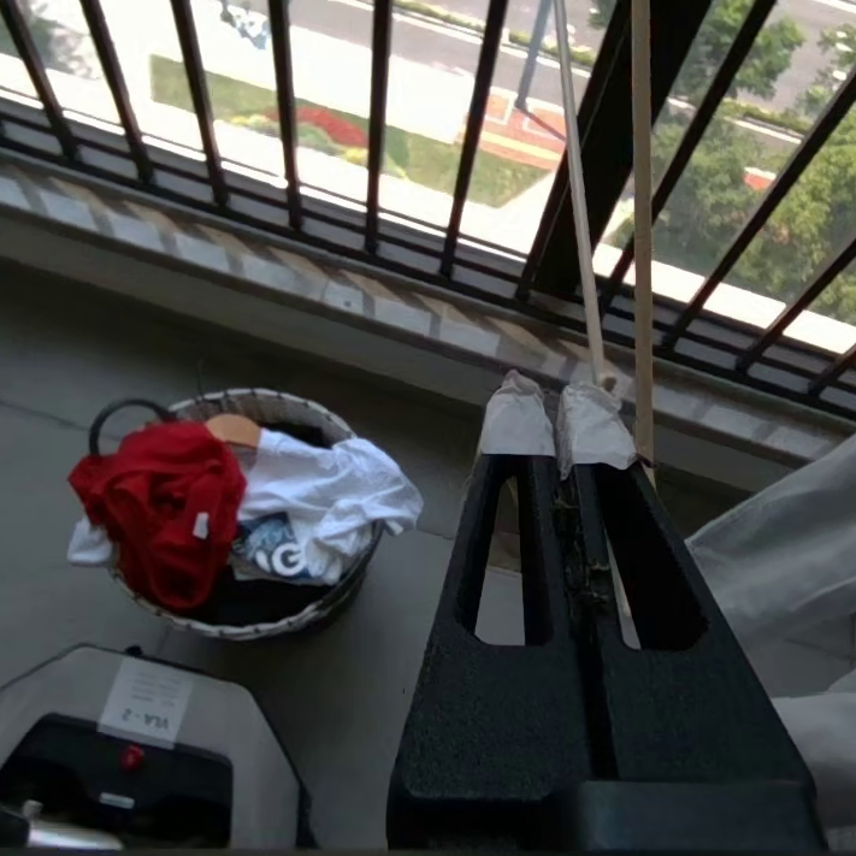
<question>Give me the width of the paper label at (152, 688), please. Measure in mm. Roughly is fine. Don't use digits.</question>
<answer>One hundred three millimetres</answer>
